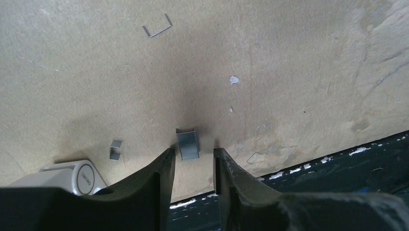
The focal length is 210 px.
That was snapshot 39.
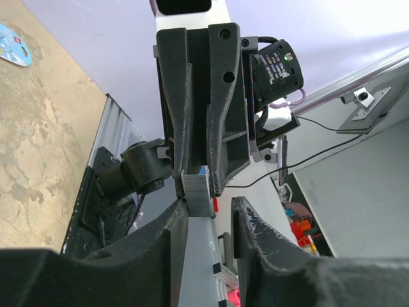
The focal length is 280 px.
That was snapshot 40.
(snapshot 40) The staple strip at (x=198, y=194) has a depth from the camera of 14 cm.
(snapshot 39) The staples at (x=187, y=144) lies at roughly 15 cm from the camera.
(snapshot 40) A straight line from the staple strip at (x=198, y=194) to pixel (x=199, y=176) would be 1 cm long.
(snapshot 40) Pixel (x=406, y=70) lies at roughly 75 cm from the camera.
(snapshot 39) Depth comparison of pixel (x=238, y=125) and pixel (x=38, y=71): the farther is pixel (x=238, y=125).
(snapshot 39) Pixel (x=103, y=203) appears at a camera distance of 4 cm.
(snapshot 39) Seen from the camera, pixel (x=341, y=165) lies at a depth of 18 cm.
